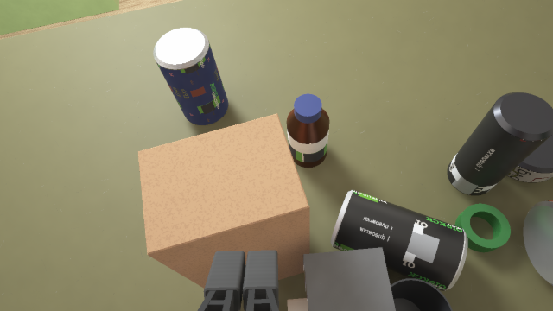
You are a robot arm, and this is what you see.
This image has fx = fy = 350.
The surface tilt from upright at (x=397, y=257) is 38°.
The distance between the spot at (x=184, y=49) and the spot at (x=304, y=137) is 17 centimeters.
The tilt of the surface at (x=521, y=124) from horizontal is 0°.
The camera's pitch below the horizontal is 61°.
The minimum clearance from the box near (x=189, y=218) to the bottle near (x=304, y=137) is 6 centimeters.
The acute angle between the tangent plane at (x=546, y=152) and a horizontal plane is 0°.
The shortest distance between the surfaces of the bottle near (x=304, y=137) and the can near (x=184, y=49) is 11 centimeters.
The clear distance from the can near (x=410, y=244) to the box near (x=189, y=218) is 3 centimeters.
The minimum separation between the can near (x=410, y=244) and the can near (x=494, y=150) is 6 centimeters.
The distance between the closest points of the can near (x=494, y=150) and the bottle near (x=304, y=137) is 15 centimeters.
